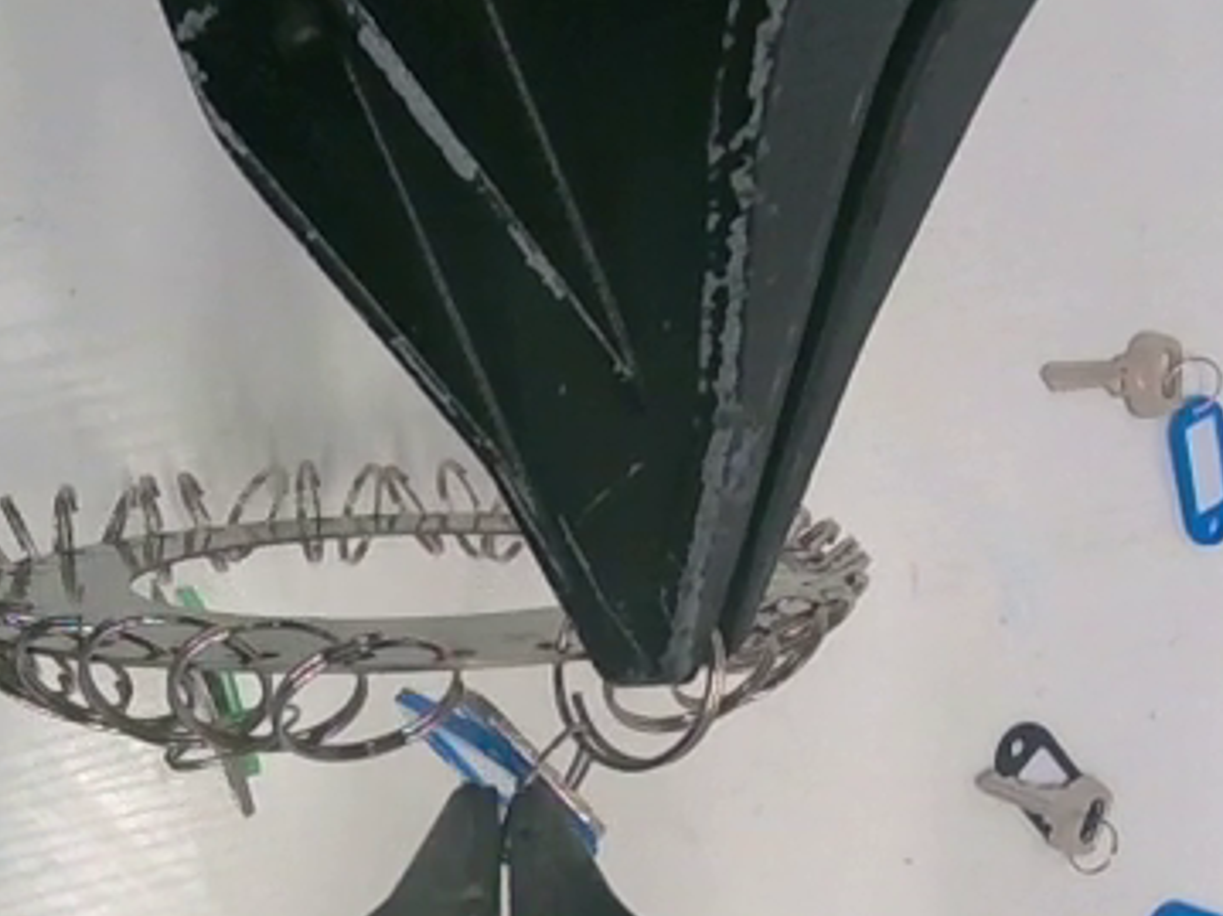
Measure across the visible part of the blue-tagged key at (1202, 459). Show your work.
Real size ≈ 4.7 cm
Edge pixels: (1194, 401), (1214, 542)
Apparent size = √((1214 − 1194)² + (542 − 401)²) = 142 px
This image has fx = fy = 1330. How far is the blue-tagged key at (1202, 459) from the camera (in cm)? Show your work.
Distance = focal length × real size ÷ apparent size = 1330 × 4.7 ÷ 142 = 44.0 cm
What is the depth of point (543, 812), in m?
0.135
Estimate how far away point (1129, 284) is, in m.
0.395
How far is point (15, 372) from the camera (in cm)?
28.7
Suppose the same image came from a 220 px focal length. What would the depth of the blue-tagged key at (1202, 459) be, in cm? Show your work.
Distance = focal length × real size ÷ apparent size = 220 × 4.7 ÷ 142 = 7.3 cm
